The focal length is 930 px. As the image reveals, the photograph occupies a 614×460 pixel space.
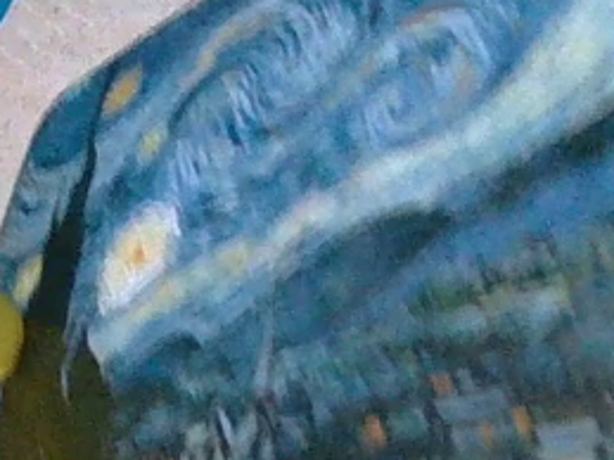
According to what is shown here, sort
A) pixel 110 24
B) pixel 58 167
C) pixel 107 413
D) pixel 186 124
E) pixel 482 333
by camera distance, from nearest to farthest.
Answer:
pixel 482 333, pixel 107 413, pixel 186 124, pixel 58 167, pixel 110 24

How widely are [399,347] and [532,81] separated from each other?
3.8cm

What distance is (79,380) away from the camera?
161 millimetres

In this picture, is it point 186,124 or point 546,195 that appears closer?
point 546,195

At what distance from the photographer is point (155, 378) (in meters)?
0.146

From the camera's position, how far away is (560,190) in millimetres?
112

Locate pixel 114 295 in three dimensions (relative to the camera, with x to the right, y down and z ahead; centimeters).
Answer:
(-3.5, 1.2, 16.9)

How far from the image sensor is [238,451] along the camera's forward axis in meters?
0.124

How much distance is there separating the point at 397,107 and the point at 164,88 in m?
0.071

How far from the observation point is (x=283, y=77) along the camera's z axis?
167 millimetres

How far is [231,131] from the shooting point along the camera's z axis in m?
0.170

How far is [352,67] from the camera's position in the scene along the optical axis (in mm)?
154

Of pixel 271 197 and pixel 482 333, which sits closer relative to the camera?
pixel 482 333

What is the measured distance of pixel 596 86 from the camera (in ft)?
0.384

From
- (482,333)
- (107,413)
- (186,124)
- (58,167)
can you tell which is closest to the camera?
(482,333)

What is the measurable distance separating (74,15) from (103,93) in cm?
31.8

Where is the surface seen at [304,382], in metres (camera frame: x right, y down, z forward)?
(0.000, 0.020, 0.123)

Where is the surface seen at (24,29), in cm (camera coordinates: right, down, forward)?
(-17.1, -12.0, 56.8)

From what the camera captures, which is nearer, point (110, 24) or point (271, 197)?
point (271, 197)

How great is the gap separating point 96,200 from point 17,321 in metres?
0.030

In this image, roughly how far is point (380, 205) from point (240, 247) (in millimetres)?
28

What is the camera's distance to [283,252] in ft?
0.463
